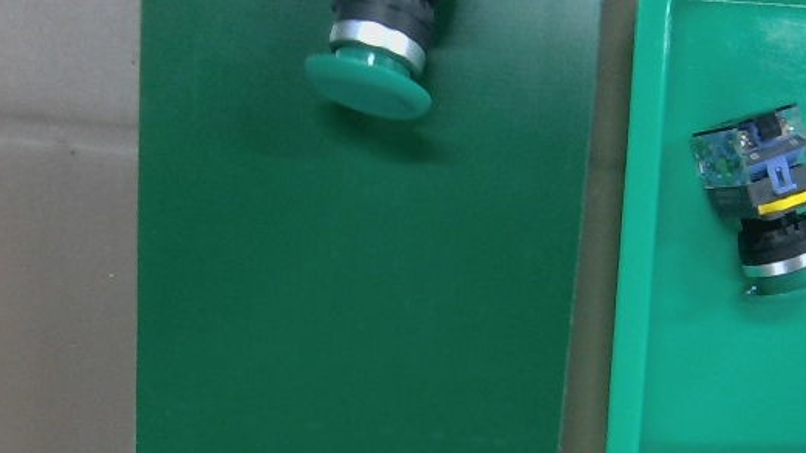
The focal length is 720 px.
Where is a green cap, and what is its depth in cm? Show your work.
Position in the image: (365, 79)
Opposite edges: (304, 65), (429, 96)
Apparent span = √((429 − 304)² + (96 − 65)²) = 129 px
True span ≈ 3.9 cm
Distance = focal length × true span / apparent span = 720 × 3.9 / 129 = 21.8 cm
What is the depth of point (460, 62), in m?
0.234
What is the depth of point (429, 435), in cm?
25.0
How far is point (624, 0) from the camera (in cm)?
30.5
